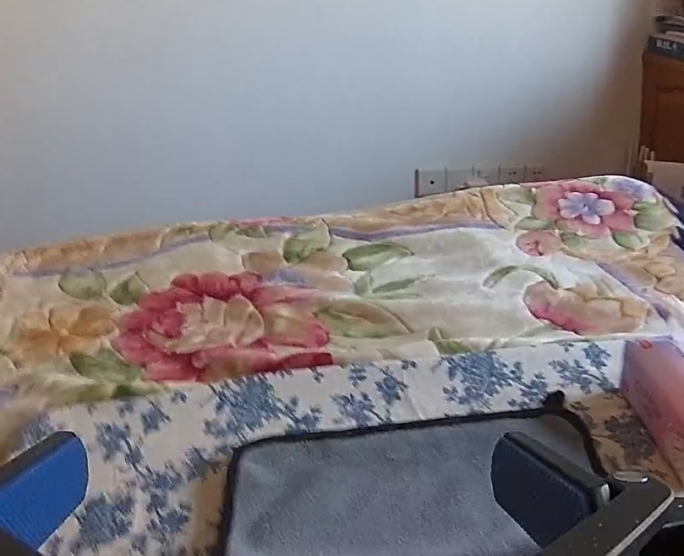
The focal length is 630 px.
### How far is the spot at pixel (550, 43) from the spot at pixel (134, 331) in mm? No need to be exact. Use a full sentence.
As the crow flies, the spot at pixel (550, 43) to the spot at pixel (134, 331) is 1452 millimetres.

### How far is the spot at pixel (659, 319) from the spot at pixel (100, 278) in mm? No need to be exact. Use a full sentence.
As the crow flies, the spot at pixel (659, 319) to the spot at pixel (100, 278) is 752 millimetres.

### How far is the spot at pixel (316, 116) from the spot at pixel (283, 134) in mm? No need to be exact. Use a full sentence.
As the crow flies, the spot at pixel (316, 116) to the spot at pixel (283, 134) is 100 millimetres.

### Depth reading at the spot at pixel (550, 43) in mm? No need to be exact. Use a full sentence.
In camera coordinates, the spot at pixel (550, 43) has a depth of 1652 millimetres.

